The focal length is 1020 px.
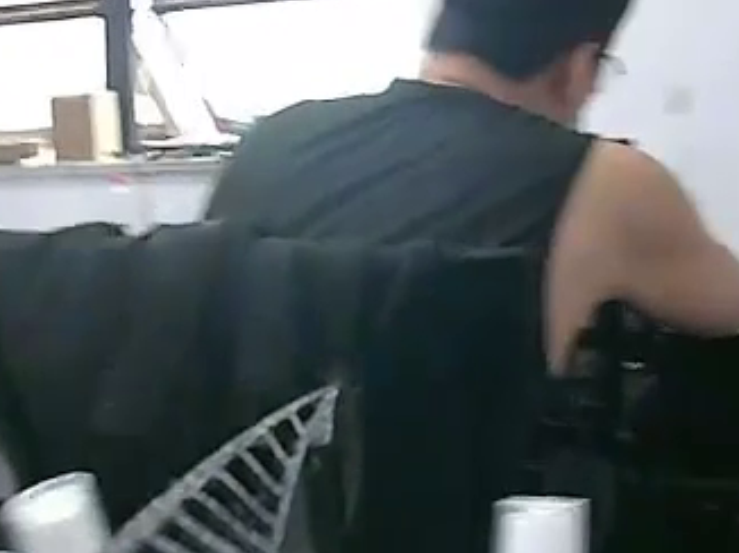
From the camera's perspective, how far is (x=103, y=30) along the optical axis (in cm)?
271.2

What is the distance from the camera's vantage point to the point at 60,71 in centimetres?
280.3

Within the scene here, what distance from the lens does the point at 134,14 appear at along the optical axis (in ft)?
8.794

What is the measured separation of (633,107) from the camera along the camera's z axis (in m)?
1.770

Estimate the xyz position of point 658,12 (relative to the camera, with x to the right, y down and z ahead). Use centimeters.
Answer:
(49.2, -45.2, 169.4)

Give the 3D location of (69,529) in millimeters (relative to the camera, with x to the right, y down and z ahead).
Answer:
(-67, 57, 243)

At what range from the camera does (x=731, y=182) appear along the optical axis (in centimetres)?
170.7

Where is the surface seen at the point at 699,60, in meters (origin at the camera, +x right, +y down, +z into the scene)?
(0.559, -0.369, 1.681)

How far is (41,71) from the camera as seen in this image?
111.23 inches

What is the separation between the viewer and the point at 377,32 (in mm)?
2390

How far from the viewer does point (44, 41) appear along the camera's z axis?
2.809 meters

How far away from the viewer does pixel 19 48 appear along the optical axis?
284.9 cm
